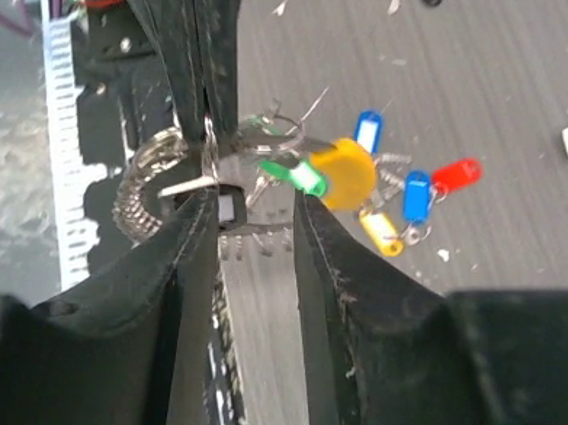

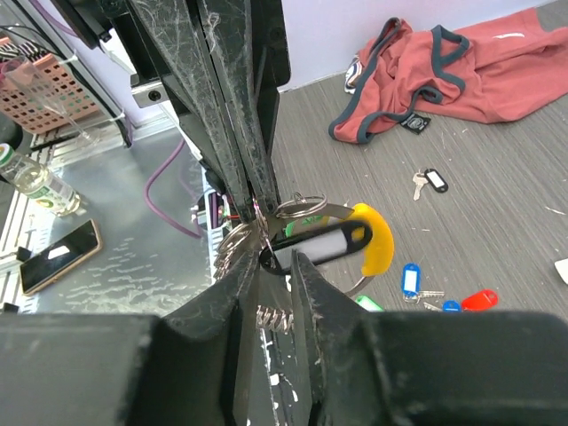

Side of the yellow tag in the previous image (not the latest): right.
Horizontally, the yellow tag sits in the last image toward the right.
